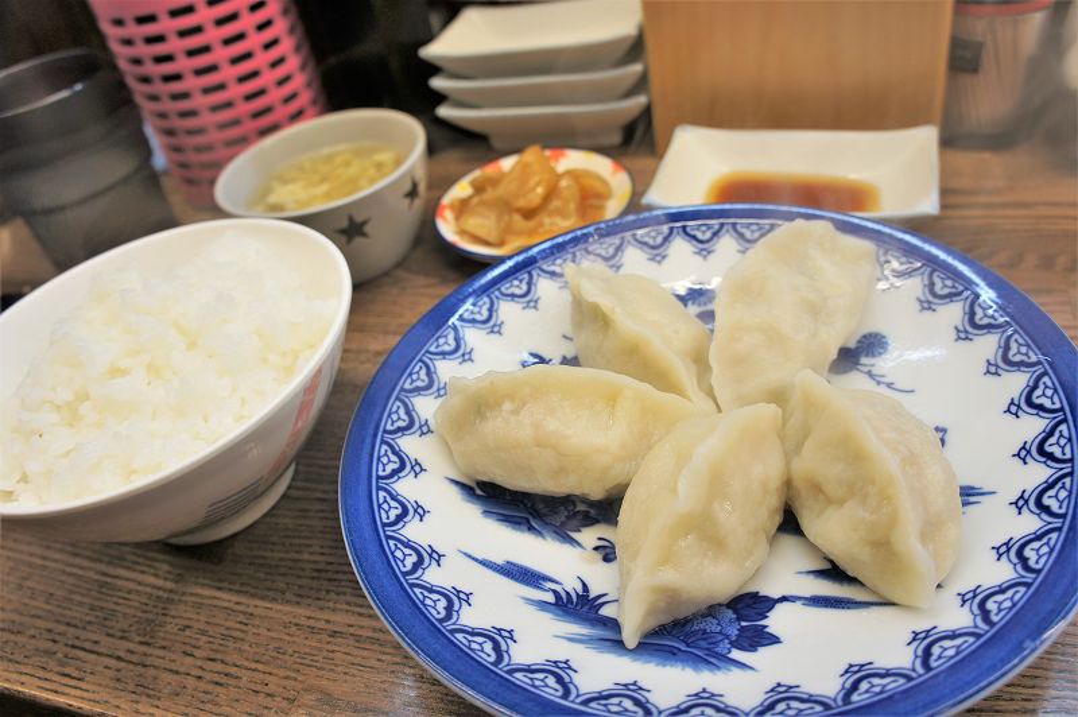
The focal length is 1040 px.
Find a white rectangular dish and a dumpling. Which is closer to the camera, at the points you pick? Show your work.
White rectangular dish: at (805, 157), depth ~ 46.5 cm
Dumpling: at (555, 427), depth ~ 32.9 cm
Comparison: 32.9 < 46.5
Closer to the camera: dumpling
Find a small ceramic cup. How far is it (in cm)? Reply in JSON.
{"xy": [359, 212], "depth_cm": 43.6}
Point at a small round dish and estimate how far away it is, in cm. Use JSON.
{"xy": [504, 165], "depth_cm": 49.4}
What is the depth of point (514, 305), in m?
0.386
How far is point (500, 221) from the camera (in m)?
0.449
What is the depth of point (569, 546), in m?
0.322
